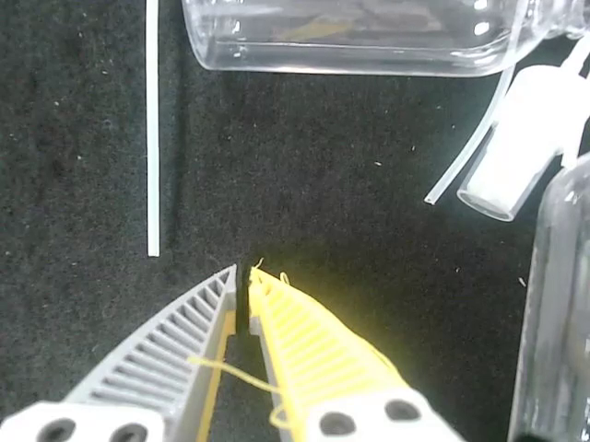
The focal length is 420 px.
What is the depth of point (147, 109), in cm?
14.5
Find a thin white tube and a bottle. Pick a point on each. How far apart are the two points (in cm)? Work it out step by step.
Thin white tube: pixel (466, 154), depth ≈ 13.6 cm
Bottle: pixel (407, 37), depth ≈ 13.5 cm
Difference across the image ≈ 4.2 cm
Depth difference = 13.6 - 13.5 = 0.1 cm
Total distance = sqrt(difference across the image^2 + depth difference^2) = sqrt(4.2^2 + 0.1^2) = 4.2 cm
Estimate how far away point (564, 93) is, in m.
0.128
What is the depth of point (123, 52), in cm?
14.6
